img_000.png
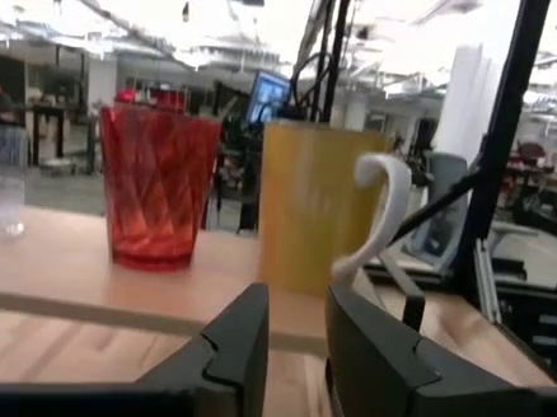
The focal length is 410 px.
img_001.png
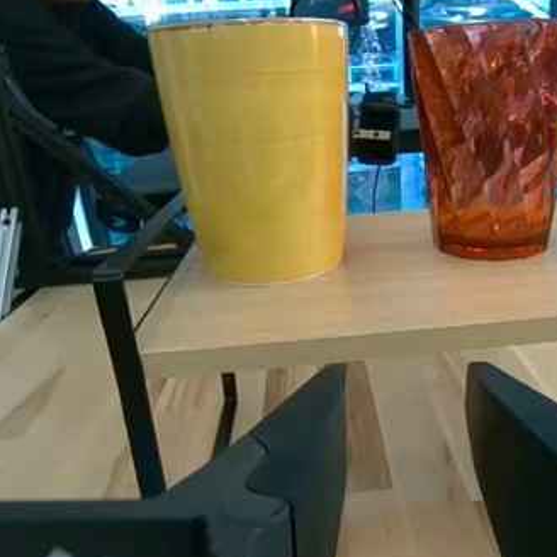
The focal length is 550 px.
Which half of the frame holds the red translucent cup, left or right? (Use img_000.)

left

